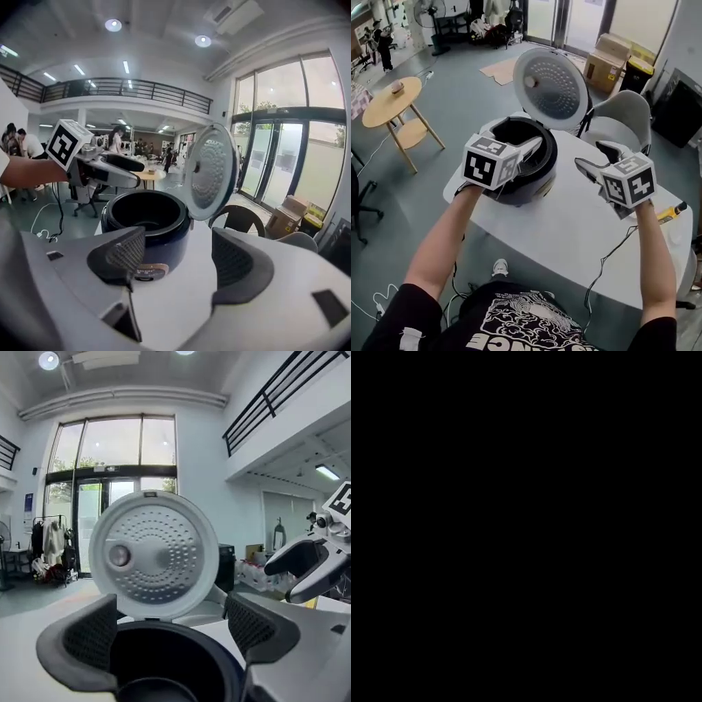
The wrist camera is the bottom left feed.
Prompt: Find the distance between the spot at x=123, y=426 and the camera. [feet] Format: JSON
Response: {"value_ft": 11.3}

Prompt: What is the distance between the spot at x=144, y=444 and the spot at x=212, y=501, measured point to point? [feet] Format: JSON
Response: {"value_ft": 8.4}

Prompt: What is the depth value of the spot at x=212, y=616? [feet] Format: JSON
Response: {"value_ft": 3.2}

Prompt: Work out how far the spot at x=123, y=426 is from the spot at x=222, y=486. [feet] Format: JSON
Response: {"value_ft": 11.6}

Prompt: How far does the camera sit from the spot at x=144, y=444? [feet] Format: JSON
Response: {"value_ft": 11.6}

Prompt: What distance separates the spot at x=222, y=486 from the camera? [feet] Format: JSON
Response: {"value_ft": 11.6}

